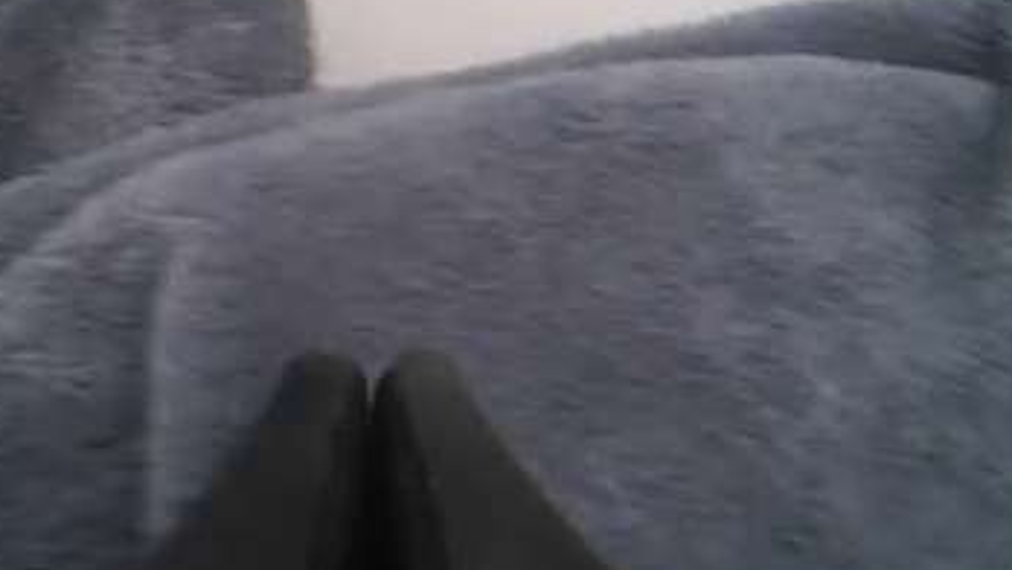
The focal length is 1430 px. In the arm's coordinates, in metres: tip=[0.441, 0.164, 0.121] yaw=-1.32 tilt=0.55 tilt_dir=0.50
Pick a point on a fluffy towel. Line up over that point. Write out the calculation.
Fluffy towel: pixel (865, 306)
Where the gripper would land: (454, 459)
Error right in the picture: about 0.054 m
Error up in the picture: about 0.023 m
Picture right, in the arm's axes = (cos(yaw), sin(yaw)) = (cos(-1.32), sin(-1.32)) = (0.248, -0.969)
Picture up, in the arm's axes = (-sin(yaw), cos(yaw)) = (0.969, 0.248)
Move = error right * picture right + error up * picture up = 0.054 * (0.248, -0.969) + 0.023 * (0.969, 0.248) = (0.036, -0.047) m
Goal = tip + move = (0.441, 0.164) + (0.036, -0.047) = (0.477, 0.117) m
Distance to move = sqrt(0.036^2 + (-0.047)^2) = 0.059 m
Lined up before the move (within 0.02 m)? 0.059 >= 0.02, so no
